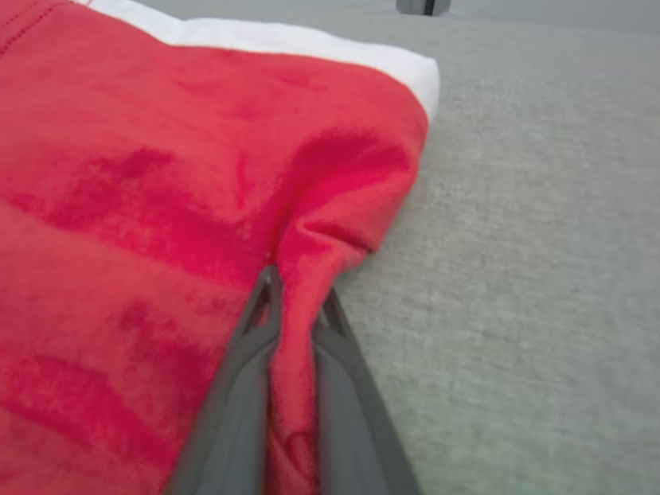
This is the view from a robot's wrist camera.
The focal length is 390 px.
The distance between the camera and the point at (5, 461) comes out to 7.1 centimeters.
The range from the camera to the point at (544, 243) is 11.7 centimeters.
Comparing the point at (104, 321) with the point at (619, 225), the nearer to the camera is the point at (104, 321).
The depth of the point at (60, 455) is 7.5 centimeters.
